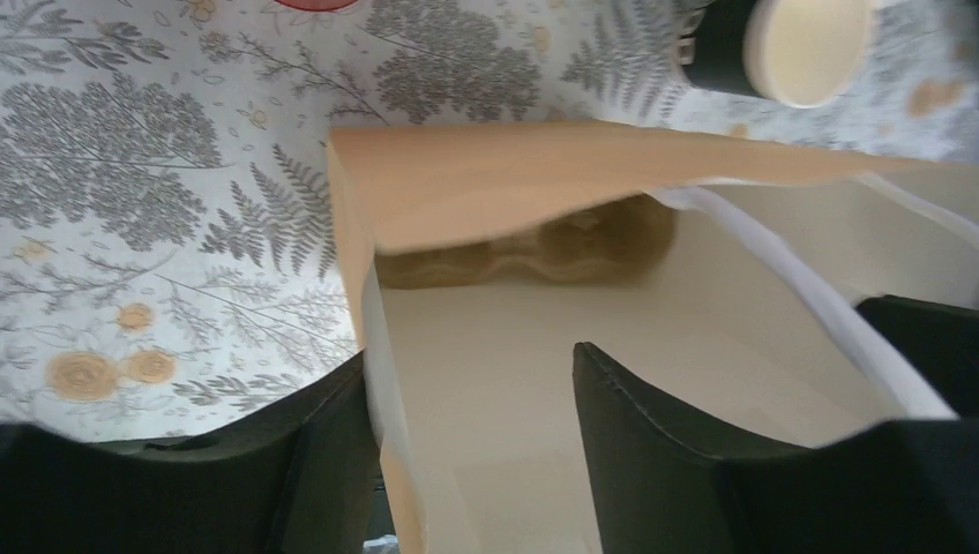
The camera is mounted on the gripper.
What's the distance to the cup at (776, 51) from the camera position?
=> 30 centimeters.
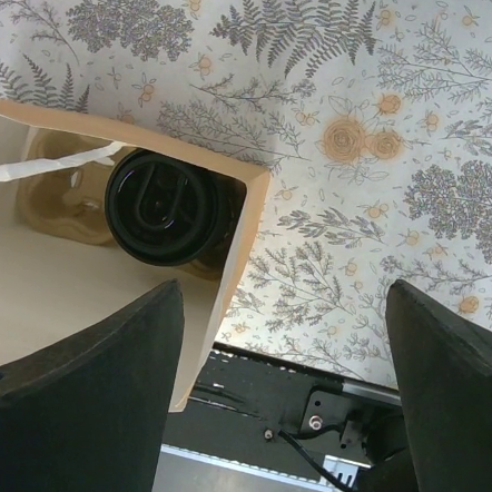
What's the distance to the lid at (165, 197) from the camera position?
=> 34 centimeters.
